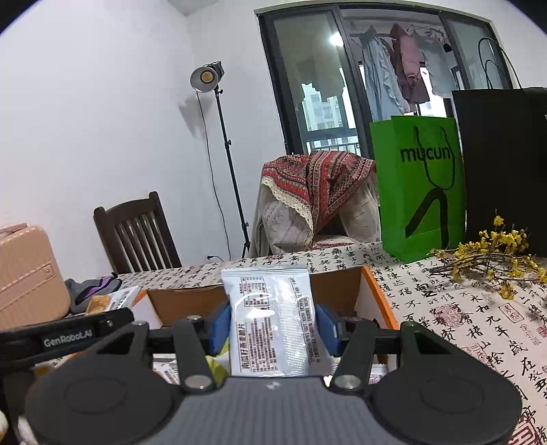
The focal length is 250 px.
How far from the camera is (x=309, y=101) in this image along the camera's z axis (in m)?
1.781

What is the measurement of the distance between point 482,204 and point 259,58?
1.842 meters

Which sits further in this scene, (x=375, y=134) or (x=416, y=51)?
(x=416, y=51)

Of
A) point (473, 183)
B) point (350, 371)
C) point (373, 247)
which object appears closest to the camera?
point (350, 371)

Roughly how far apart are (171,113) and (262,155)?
27.01 inches

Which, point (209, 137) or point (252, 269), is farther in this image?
point (209, 137)

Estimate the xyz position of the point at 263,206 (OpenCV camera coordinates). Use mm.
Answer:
(-51, -183, 1146)

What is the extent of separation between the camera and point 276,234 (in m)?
1.045

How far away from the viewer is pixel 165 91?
1259mm

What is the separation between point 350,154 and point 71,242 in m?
1.168

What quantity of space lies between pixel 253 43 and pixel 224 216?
4.540ft

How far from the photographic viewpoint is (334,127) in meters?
1.868

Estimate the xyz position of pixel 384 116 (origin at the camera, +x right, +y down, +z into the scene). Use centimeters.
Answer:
(104.3, -123.8, 201.3)

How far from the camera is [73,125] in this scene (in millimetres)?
634

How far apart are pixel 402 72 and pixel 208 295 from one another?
2.816 m

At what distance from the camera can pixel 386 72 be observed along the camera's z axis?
1.844 metres

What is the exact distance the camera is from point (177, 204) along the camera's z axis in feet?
4.487

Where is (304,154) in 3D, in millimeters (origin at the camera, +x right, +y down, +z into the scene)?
(230, -712, 1852)

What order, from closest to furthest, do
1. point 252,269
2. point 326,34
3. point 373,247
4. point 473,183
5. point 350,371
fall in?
point 350,371 < point 252,269 < point 473,183 < point 373,247 < point 326,34

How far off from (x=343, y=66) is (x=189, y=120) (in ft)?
4.062

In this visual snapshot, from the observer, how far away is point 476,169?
35.2 centimetres

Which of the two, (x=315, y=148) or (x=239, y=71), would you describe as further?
(x=315, y=148)

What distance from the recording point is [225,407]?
0.154 ft
